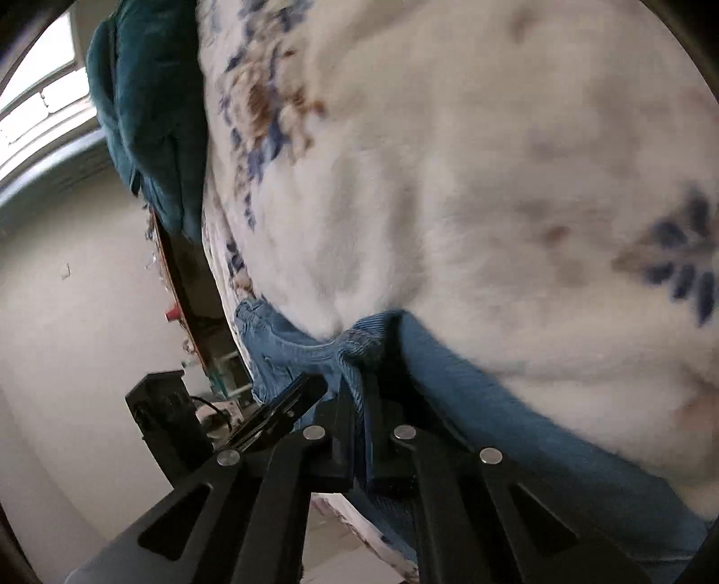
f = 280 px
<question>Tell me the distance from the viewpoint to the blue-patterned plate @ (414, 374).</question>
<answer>I can't tell, because I don't see any blue-patterned plate.</answer>
<question>pants visible? (yes/no)</question>
<answer>yes</answer>
